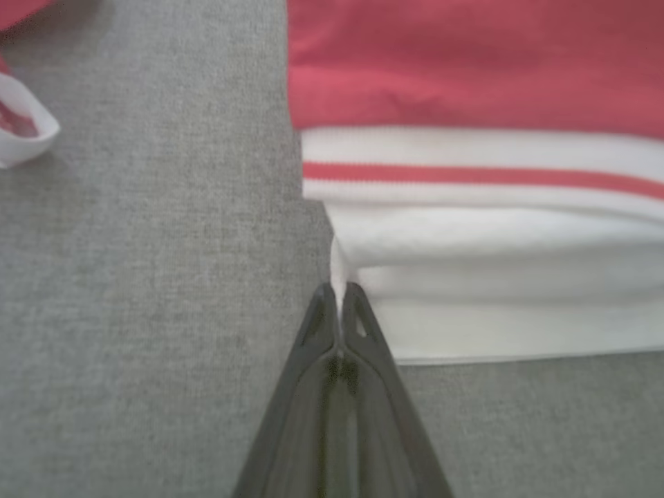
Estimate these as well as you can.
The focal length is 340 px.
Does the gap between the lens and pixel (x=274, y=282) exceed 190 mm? no
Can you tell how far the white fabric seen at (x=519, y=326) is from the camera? That's 10 cm.
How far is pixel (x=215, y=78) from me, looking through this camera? Pixel (x=215, y=78) sits about 12 cm away.
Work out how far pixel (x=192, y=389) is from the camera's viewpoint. About 8 cm from the camera.
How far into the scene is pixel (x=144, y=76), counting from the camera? I'd say 12 cm.
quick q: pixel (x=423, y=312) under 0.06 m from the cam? no
